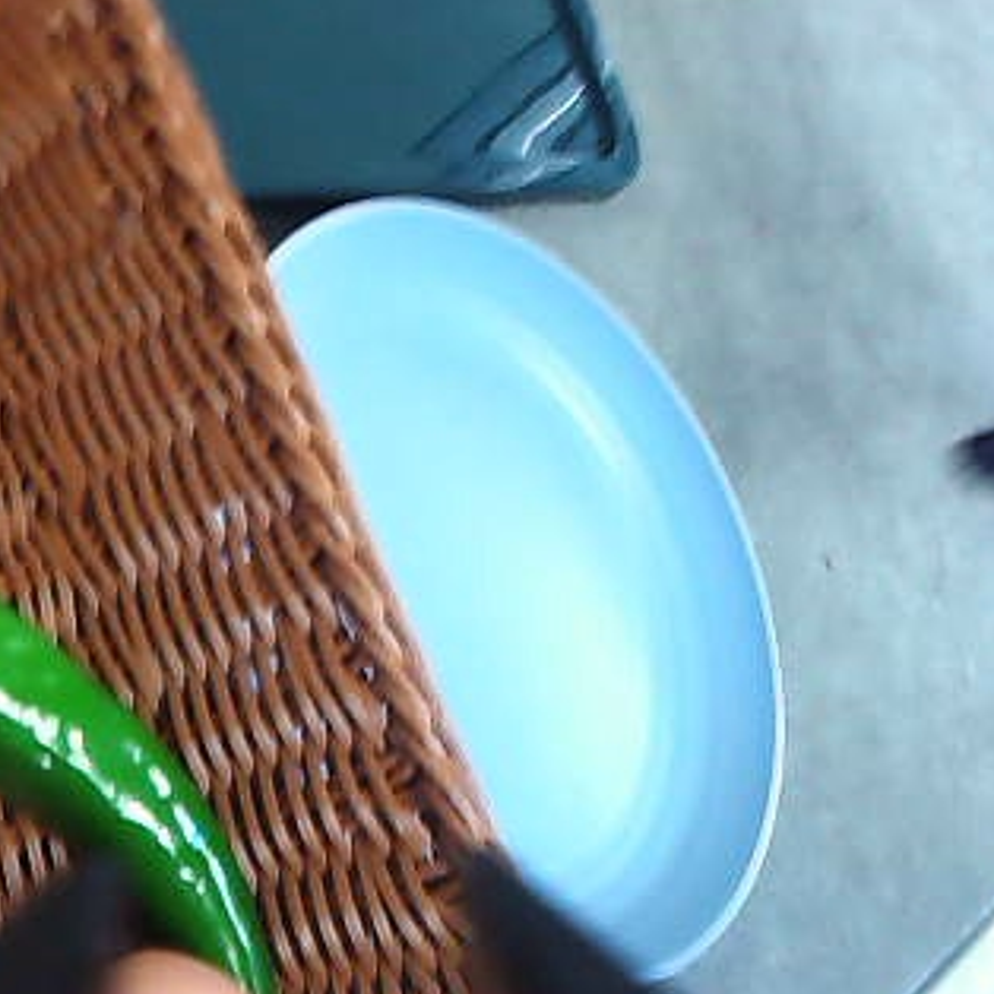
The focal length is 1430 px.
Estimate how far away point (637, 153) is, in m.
0.503
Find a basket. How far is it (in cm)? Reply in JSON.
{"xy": [68, 390], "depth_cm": 28.6}
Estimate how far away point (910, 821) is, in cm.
47.9
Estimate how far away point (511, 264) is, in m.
0.410
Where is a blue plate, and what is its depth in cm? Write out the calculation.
Location: (546, 501)
Edge pixels: (423, 205), (725, 922)
Apparent size = sqrt((725 - 423)^2 + (922 - 205)^2) = 778 px
Real size: about 20.5 cm
Distance from the camera = focal length * real size / apparent size = 1430 * 20.5 / 778 = 37.7 cm
